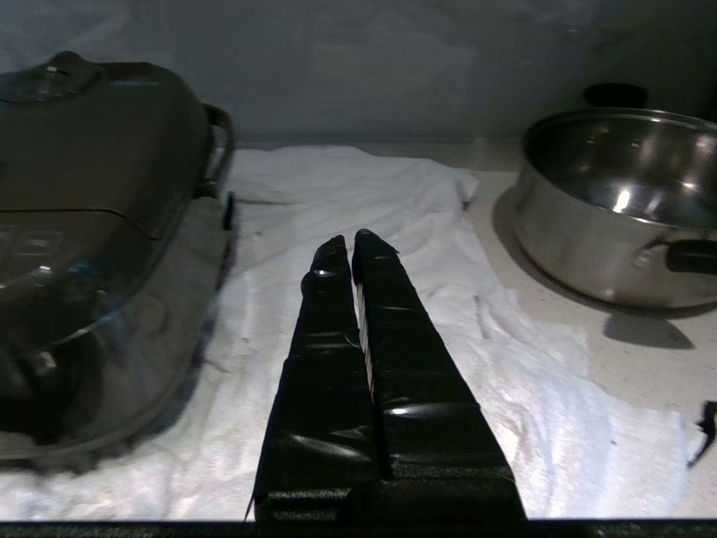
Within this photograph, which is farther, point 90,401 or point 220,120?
point 220,120

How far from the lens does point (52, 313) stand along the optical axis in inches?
9.82

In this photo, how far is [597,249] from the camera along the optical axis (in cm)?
47.5

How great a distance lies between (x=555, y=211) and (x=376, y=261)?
42.3 cm

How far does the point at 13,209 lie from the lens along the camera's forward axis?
27.3 centimetres

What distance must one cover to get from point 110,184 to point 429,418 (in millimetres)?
286

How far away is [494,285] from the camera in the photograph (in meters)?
0.52

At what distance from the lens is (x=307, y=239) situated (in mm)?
549

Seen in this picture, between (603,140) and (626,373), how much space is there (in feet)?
0.98

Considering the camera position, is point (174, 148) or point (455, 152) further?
point (455, 152)

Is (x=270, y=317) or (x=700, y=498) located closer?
(x=700, y=498)

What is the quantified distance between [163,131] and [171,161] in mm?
25

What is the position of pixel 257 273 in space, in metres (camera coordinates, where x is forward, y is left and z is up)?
(0.501, 0.109, -0.005)

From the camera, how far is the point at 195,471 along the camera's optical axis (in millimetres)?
347

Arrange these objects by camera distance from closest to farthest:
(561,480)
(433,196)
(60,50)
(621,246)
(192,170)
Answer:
1. (561,480)
2. (192,170)
3. (621,246)
4. (433,196)
5. (60,50)

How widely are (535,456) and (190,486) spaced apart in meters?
0.25

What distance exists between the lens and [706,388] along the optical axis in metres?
0.45

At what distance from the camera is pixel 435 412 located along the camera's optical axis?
0.08 metres

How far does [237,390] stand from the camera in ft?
1.30

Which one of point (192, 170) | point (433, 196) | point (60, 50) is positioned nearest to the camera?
point (192, 170)

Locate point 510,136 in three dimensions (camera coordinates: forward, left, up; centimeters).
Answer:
(71.7, -21.9, 19.3)

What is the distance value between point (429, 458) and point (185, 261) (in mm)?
321

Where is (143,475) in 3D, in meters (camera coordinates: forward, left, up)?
(0.334, 0.157, -0.151)
